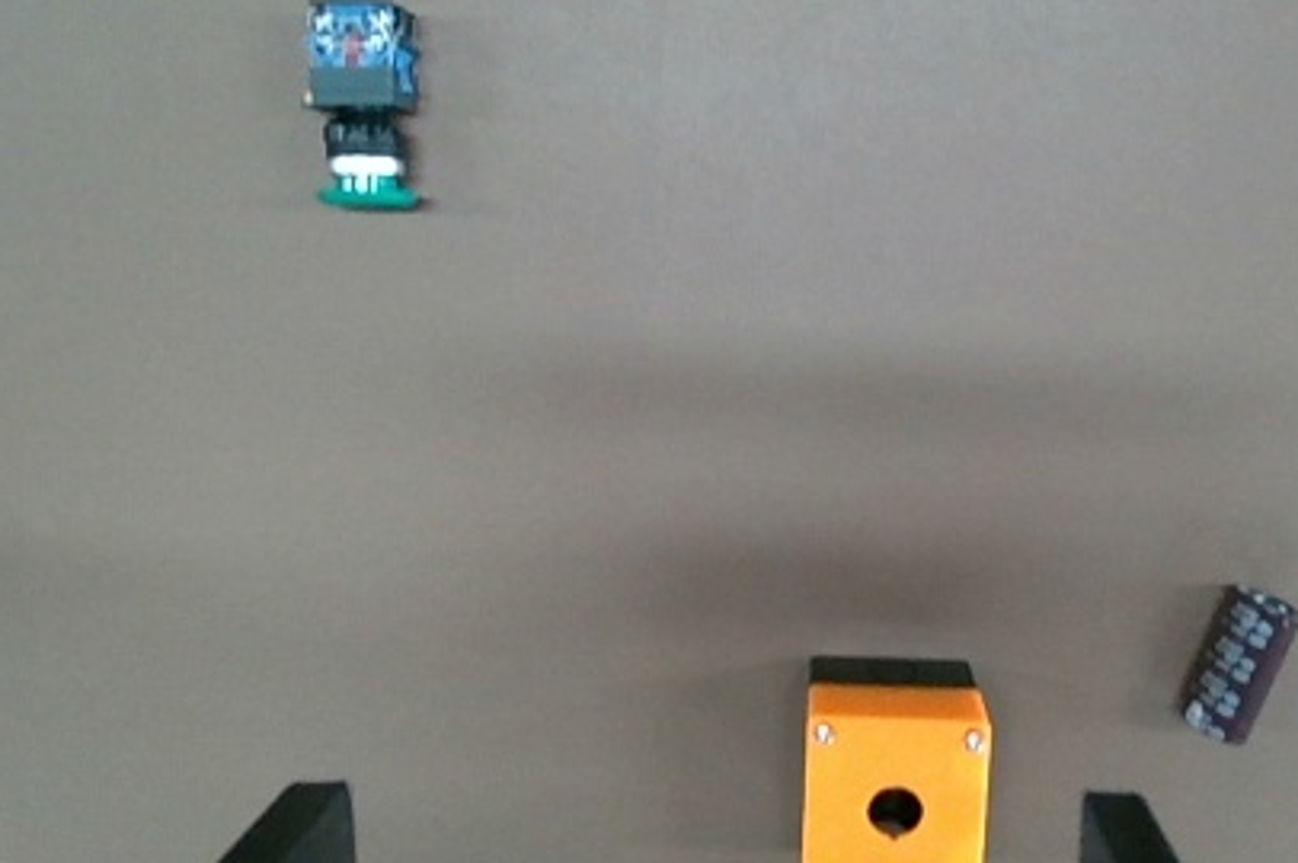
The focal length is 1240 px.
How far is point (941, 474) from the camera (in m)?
0.530
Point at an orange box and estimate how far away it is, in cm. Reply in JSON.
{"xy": [899, 781], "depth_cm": 48.9}
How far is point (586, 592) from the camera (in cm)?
54.0
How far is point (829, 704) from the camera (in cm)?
49.7
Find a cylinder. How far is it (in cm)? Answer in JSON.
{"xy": [1238, 663], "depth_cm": 51.9}
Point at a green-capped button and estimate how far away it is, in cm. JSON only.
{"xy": [359, 97], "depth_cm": 47.7}
